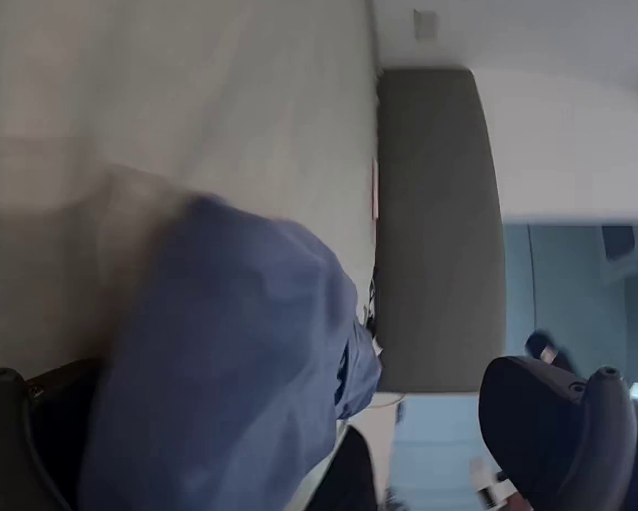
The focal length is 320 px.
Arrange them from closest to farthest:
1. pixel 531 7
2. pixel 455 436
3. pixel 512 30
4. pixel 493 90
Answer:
pixel 531 7
pixel 512 30
pixel 493 90
pixel 455 436

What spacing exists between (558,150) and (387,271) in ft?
3.447

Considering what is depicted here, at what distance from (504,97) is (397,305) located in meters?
1.180

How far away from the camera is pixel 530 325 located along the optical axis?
3.078 meters

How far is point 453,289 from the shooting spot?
1061 millimetres

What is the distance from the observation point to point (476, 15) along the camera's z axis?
100.8 centimetres

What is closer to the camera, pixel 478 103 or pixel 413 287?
pixel 413 287

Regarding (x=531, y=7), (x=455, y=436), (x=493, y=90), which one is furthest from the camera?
(x=455, y=436)

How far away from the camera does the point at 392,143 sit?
1253 millimetres

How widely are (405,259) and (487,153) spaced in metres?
0.594

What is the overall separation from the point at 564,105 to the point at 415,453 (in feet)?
11.354

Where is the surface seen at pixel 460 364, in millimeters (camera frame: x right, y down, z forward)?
(483, 386, 989)

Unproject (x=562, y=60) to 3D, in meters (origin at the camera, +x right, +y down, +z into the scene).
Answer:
(1.294, -0.947, 1.088)

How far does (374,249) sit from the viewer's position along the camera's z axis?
114.3cm

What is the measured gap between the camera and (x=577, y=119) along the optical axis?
1175 millimetres

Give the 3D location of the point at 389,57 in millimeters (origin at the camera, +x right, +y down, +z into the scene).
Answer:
(375, -997, 1363)

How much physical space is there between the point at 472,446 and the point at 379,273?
3131mm

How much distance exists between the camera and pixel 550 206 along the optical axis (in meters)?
1.120

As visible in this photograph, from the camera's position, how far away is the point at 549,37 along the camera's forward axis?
38.97 inches

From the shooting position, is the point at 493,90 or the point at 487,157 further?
the point at 493,90

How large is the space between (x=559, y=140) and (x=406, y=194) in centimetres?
89.1

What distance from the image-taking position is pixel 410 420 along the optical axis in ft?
10.205
